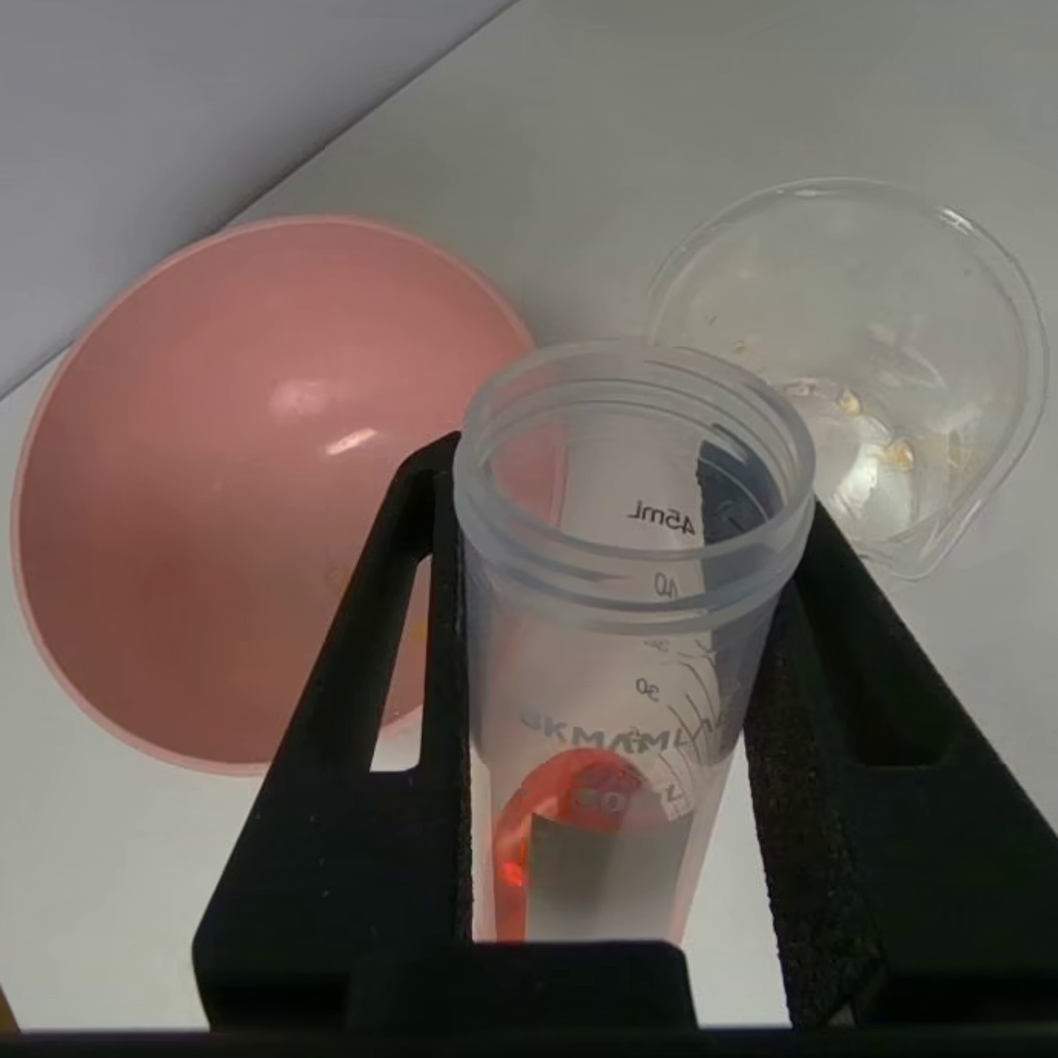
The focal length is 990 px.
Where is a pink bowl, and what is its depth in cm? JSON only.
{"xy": [293, 354], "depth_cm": 31.4}
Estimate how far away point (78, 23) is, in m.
0.279
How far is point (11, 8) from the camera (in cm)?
26.5
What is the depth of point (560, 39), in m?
0.364
